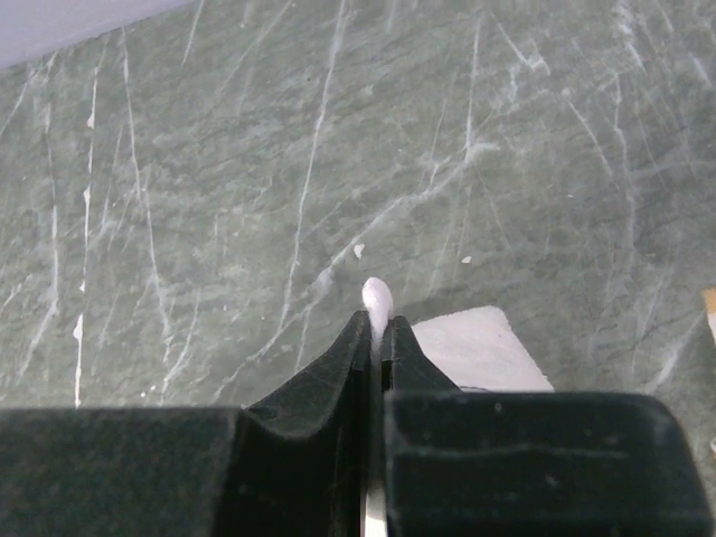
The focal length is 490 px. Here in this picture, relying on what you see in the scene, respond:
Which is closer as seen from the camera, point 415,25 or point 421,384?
point 421,384

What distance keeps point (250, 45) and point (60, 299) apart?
0.900 feet

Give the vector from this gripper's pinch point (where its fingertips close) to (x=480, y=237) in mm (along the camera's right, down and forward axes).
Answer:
(72, -38, 159)

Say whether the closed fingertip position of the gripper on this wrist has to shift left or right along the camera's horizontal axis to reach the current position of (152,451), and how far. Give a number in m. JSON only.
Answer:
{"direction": "left", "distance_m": 0.021}

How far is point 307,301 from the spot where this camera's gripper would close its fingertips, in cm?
20.6

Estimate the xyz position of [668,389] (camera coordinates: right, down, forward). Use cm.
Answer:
(17.2, 6.7, 25.3)

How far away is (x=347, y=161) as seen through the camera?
357 mm

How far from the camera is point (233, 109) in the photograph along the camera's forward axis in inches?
16.00

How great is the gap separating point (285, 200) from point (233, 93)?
0.11 meters

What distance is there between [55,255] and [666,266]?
48.9 cm

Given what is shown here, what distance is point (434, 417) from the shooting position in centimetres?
3.4

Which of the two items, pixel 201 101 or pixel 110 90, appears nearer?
pixel 201 101

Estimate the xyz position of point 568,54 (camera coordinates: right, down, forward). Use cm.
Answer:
(13.8, -14.1, 30.5)

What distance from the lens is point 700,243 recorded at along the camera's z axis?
0.26m

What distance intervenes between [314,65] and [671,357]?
0.32 meters

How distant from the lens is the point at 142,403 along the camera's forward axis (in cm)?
39.2

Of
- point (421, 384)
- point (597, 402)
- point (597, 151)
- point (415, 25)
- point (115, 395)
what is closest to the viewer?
point (597, 402)

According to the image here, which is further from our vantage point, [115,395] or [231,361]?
[115,395]

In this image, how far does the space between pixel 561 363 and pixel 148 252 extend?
13.04 inches

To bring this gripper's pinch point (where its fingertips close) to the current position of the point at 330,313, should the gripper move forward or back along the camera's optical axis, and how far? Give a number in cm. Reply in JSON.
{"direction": "forward", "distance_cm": 19.2}

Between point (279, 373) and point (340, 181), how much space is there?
14.4cm

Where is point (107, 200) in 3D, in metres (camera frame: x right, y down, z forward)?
(-0.218, -0.059, 0.444)

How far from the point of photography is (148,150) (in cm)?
43.6

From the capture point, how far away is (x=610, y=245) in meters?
0.28

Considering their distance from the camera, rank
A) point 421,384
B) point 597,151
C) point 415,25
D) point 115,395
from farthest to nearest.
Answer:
1. point 115,395
2. point 415,25
3. point 597,151
4. point 421,384

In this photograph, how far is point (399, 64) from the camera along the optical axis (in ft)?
1.16

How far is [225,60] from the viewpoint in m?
0.42
